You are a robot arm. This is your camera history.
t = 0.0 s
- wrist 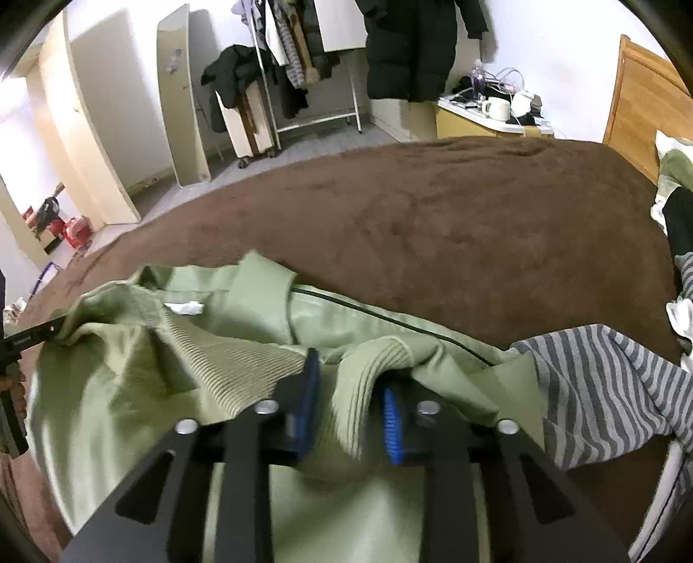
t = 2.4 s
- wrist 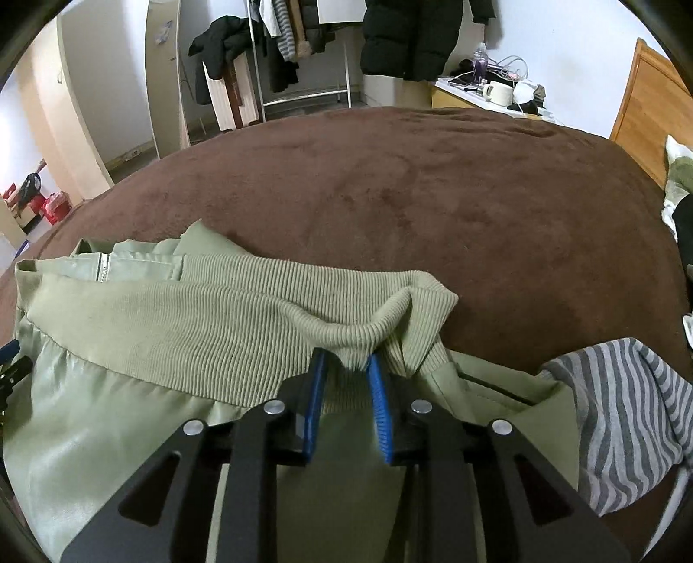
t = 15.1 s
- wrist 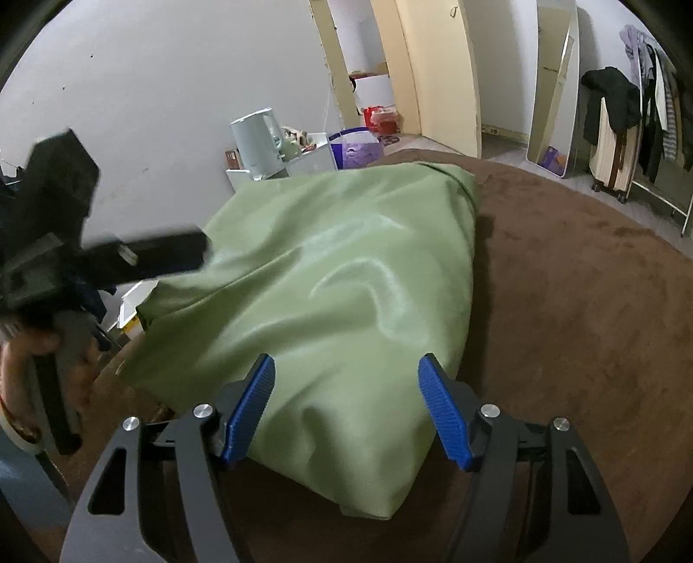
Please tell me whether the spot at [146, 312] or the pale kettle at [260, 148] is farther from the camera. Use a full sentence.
In terms of distance to the camera, between the spot at [146, 312] and the pale kettle at [260, 148] the larger belongs to the pale kettle at [260, 148].
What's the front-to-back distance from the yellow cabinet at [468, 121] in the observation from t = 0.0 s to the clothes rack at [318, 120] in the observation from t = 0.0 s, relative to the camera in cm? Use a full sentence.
Relative to the yellow cabinet at [468, 121] in the observation from t = 0.0 s, the clothes rack at [318, 120] in the observation from t = 0.0 s is further back by 68.4 cm.
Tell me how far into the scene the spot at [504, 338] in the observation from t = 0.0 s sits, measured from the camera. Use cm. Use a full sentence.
The distance between the lens and the spot at [504, 338] in the observation from t = 0.0 s is 18.2 cm.
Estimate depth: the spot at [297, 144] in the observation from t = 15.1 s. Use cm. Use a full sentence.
The spot at [297, 144] in the observation from t = 15.1 s sits 97.1 cm from the camera.
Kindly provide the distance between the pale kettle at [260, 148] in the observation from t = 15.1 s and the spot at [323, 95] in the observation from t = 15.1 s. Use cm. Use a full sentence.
The distance from the pale kettle at [260, 148] in the observation from t = 15.1 s to the spot at [323, 95] in the observation from t = 15.1 s is 63.5 cm.
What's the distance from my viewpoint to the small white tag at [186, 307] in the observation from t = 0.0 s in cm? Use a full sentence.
The range from the camera to the small white tag at [186, 307] in the observation from t = 0.0 s is 20.9 cm.
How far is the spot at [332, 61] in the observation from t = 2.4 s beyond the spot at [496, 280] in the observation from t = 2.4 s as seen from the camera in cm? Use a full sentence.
The depth of the spot at [332, 61] in the observation from t = 2.4 s exceeds that of the spot at [496, 280] in the observation from t = 2.4 s by 111.7 cm.
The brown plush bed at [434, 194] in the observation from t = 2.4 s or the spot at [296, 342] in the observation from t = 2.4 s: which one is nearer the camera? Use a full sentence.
In the comparison between the brown plush bed at [434, 194] in the observation from t = 2.4 s and the spot at [296, 342] in the observation from t = 2.4 s, the closer to the camera is the spot at [296, 342] in the observation from t = 2.4 s.
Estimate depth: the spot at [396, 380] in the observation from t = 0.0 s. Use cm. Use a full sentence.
Along the camera's viewing axis, the spot at [396, 380] in the observation from t = 0.0 s is 9.5 cm out.
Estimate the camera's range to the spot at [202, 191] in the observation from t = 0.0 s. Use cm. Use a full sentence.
The spot at [202, 191] in the observation from t = 0.0 s appears at a camera distance of 141.6 cm.
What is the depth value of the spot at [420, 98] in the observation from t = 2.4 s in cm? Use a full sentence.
The spot at [420, 98] in the observation from t = 2.4 s is at a depth of 103.3 cm.
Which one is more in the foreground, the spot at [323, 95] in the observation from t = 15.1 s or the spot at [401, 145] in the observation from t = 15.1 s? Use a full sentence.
Comparing how far the spot at [323, 95] in the observation from t = 15.1 s and the spot at [401, 145] in the observation from t = 15.1 s are from the camera, the nearer is the spot at [323, 95] in the observation from t = 15.1 s.
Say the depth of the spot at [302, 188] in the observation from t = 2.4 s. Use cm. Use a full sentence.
The spot at [302, 188] in the observation from t = 2.4 s lies at roughly 21.0 cm from the camera.
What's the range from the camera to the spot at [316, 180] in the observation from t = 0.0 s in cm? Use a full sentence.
The distance between the camera and the spot at [316, 180] in the observation from t = 0.0 s comes out to 34.9 cm.
